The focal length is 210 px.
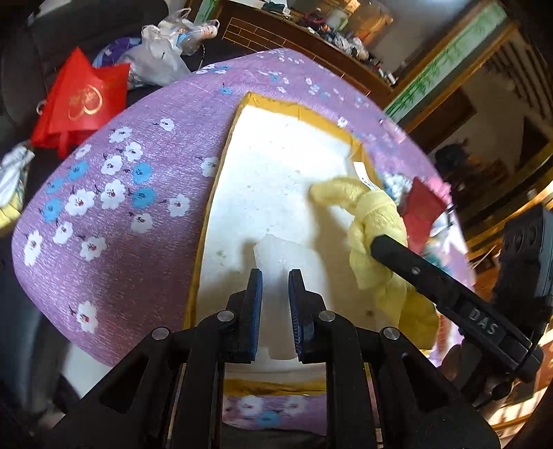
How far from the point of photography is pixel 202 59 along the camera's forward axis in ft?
2.569

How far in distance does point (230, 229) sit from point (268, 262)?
45mm

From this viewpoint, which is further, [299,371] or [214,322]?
[299,371]

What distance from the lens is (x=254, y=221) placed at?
0.179 meters

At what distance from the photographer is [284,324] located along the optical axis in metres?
0.120

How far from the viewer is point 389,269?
141 millimetres

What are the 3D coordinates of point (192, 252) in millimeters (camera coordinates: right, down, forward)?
(-59, 19, 145)

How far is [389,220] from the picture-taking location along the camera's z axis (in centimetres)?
14.4

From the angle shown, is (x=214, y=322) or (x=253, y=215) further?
(x=253, y=215)

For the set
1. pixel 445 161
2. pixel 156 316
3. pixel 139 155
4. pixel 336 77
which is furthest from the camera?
pixel 445 161

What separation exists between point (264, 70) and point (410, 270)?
0.431 meters

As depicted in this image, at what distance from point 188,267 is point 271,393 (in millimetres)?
107

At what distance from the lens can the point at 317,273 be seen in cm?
18.3

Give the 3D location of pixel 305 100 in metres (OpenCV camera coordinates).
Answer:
(0.054, -0.218, 0.321)

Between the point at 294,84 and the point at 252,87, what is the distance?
0.543ft

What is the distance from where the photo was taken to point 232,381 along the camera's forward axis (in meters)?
0.110

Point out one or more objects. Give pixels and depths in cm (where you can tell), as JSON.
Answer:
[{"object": "yellow towel", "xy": [373, 221], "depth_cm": 14.8}, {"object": "white soft packet", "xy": [282, 252], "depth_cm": 15.1}, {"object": "red bag", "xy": [83, 104]}]

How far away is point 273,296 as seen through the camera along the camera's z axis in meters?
0.123
